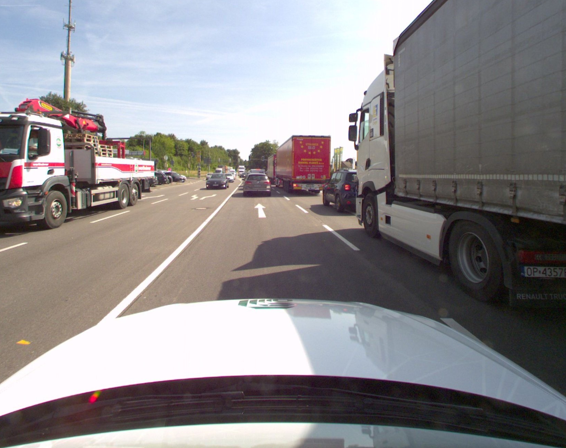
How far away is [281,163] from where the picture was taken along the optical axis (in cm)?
2898

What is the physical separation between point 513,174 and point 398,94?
308 cm

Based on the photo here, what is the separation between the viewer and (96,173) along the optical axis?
11857 millimetres

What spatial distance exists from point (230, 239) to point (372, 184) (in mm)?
3452

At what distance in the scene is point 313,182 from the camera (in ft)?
80.4

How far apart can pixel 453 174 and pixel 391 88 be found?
9.91 feet

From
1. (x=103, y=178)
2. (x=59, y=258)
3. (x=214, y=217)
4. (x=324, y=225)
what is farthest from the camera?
(x=103, y=178)

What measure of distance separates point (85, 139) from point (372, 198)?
34.8 ft

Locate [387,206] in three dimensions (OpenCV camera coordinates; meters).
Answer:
(2.08, -0.38, 6.92)

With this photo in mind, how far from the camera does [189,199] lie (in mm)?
18604

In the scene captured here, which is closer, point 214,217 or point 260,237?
point 260,237

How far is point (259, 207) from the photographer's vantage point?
1416 centimetres

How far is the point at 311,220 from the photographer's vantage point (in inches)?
410

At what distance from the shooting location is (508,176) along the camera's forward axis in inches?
138

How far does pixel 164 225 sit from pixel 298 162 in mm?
13743

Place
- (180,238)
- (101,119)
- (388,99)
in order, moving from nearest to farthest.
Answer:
(388,99) < (180,238) < (101,119)

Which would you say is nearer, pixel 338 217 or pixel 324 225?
pixel 324 225

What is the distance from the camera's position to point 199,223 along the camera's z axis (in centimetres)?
984

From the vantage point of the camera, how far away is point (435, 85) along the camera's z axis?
15.4ft

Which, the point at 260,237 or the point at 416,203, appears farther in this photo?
the point at 260,237

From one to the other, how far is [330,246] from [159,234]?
4.14 meters

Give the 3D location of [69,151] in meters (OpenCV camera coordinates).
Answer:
(-6.59, -2.17, 9.62)

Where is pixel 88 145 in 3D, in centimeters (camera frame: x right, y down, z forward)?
(-726, -284, 1163)
